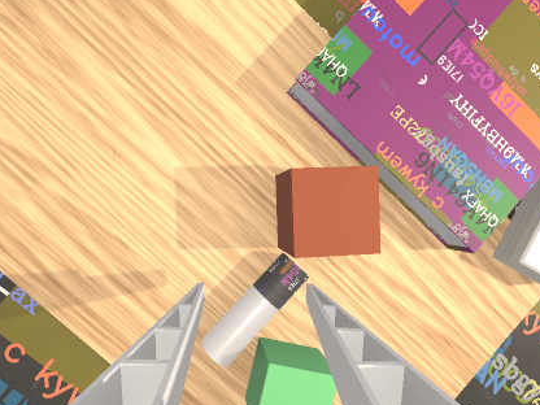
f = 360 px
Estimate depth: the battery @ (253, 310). 19.7 centimetres
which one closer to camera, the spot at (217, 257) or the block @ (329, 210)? the block @ (329, 210)
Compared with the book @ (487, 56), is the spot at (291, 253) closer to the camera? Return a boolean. true
